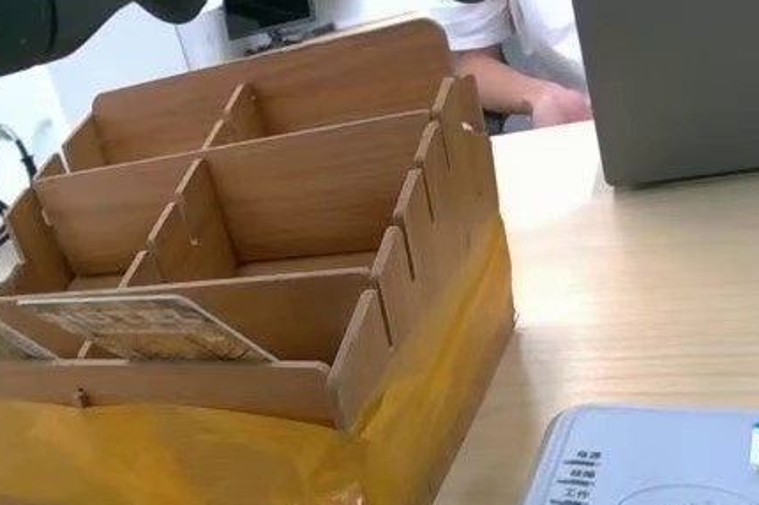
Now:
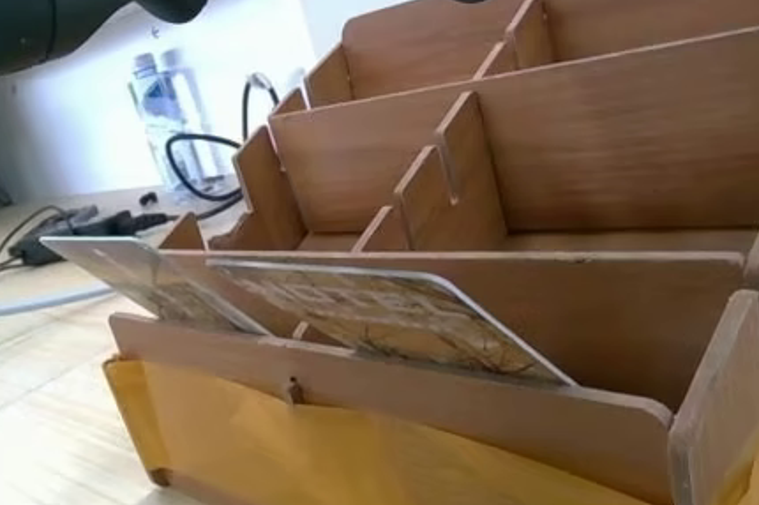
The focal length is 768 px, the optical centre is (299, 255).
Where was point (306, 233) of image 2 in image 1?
[73, 277]
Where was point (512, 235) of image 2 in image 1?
[240, 266]
